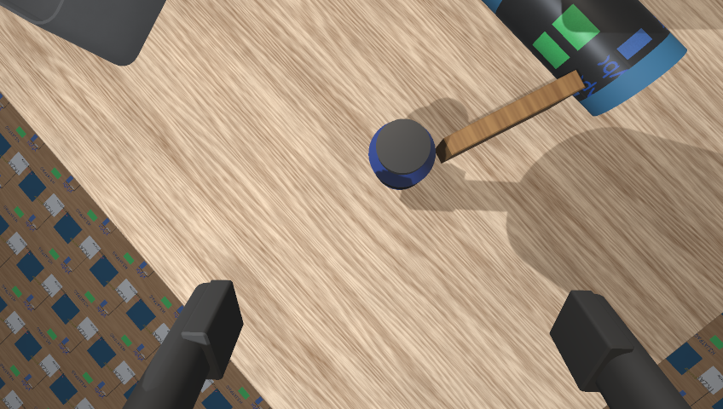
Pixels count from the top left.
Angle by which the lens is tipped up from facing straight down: 6°
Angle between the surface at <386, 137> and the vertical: 90°
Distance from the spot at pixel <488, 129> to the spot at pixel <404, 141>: 6.9 centimeters
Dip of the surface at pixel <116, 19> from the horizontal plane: 90°
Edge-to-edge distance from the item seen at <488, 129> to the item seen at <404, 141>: 0.8 centimeters
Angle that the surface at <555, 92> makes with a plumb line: 90°
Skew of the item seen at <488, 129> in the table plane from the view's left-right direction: 27°
